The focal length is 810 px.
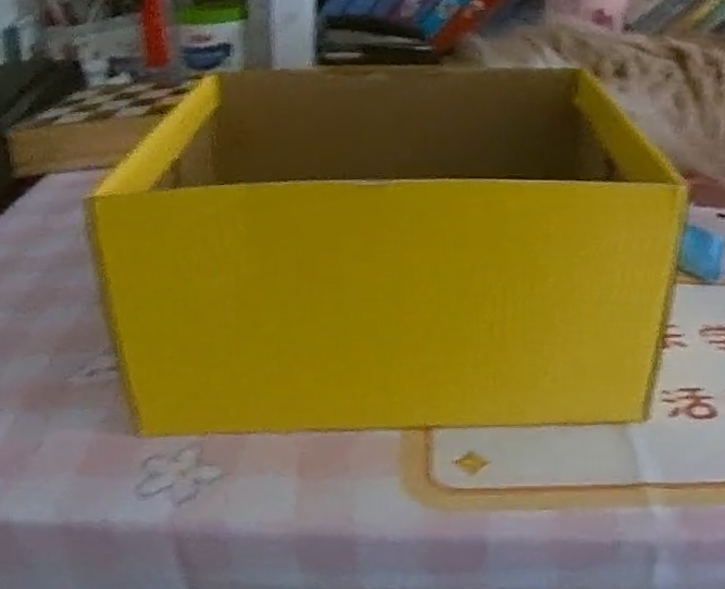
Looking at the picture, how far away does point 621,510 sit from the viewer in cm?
30.0

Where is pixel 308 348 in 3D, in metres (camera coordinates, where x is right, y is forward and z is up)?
(-0.022, 0.334, -0.021)

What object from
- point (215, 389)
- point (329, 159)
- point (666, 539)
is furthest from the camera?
point (329, 159)

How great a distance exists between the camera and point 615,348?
32.9cm

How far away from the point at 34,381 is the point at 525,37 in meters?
0.49

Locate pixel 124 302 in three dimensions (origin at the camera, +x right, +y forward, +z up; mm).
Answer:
(-98, 326, 0)

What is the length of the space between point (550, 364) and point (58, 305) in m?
0.30

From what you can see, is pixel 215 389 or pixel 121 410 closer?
pixel 215 389

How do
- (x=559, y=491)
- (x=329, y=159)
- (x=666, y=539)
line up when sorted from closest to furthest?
(x=666, y=539) → (x=559, y=491) → (x=329, y=159)

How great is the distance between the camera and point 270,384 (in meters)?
0.34

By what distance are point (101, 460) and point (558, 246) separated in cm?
21.6

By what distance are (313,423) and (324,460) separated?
0.02 m

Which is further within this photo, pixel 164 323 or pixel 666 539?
pixel 164 323

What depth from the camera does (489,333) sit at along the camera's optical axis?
326mm

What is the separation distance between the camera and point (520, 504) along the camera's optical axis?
1.010ft

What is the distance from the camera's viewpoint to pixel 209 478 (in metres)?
0.33

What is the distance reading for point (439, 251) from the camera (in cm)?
31.0

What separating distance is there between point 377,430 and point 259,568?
0.08 metres

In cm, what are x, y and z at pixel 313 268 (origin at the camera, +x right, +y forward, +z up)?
(-1.9, 31.6, 1.0)

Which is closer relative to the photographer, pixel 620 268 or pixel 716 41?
pixel 620 268

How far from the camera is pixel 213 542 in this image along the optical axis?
12.15 inches

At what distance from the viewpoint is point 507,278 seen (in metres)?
0.31

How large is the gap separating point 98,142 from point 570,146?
41.6cm
